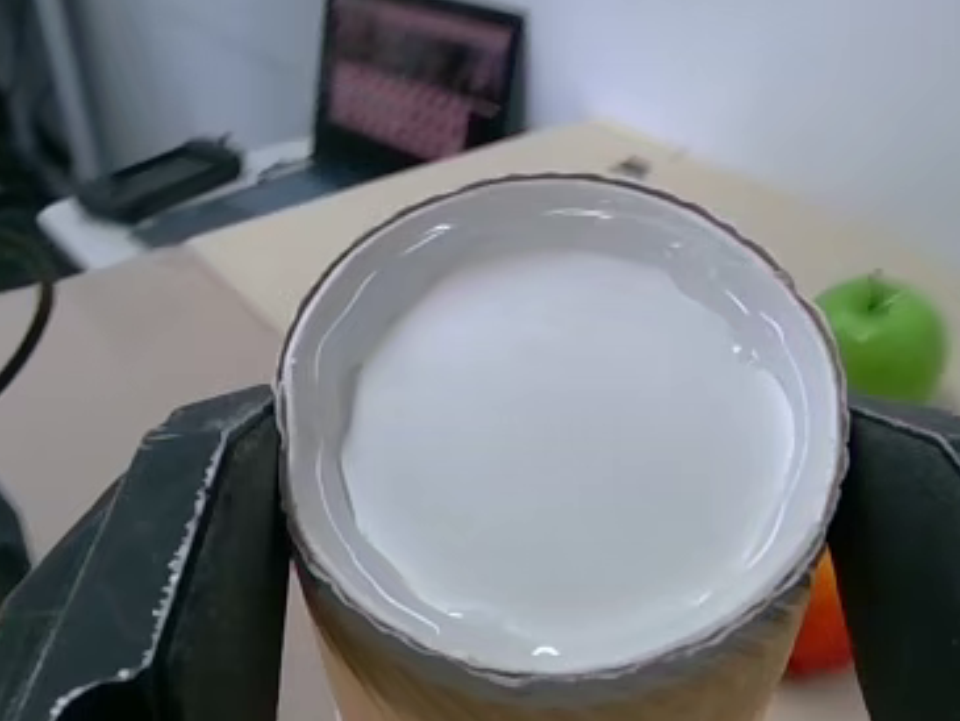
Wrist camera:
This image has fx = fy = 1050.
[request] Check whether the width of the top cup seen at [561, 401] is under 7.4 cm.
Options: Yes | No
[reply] Yes
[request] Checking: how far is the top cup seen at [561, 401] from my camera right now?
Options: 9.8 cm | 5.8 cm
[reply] 9.8 cm
